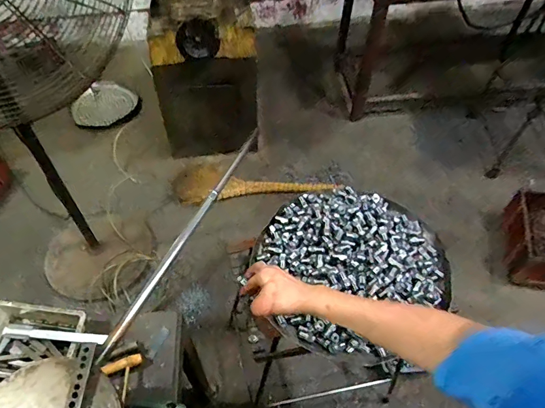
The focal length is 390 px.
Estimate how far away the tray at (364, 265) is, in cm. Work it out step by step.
Edges: (250, 261), (448, 261)
Physical size ≈ 39.3 cm
Size in pixels = 448 - 250 = 198 px
Depth = focal length × physical size / size in pixels = 390 × 39.3 / 198 = 77.4 cm
